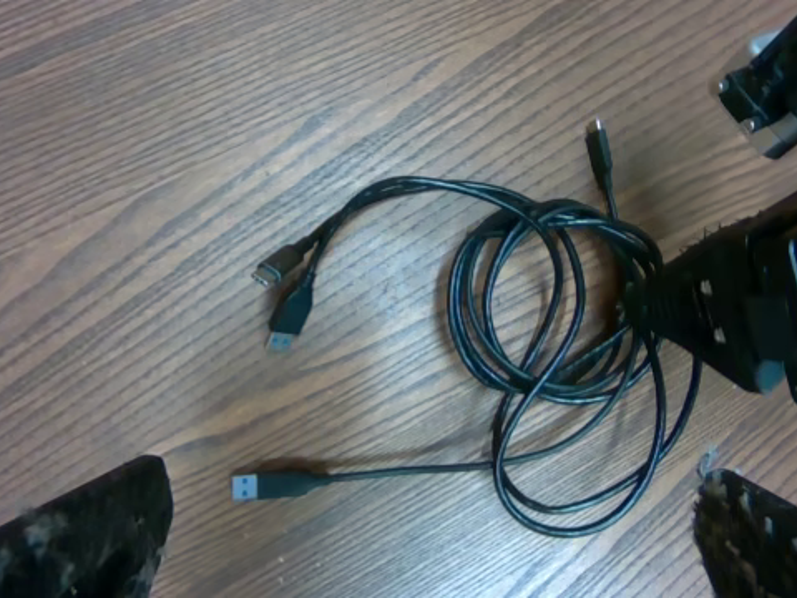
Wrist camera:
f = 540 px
**Question:** Along the approach direction, how far is the small plug located at (x=271, y=484) past the fingertips? A rough figure will do. Spell it out.
**Answer:** Fourteen centimetres.

**Question:** Say whether the small plug located at (x=271, y=484) is left of the gripper. Return a boolean.
**Answer:** True

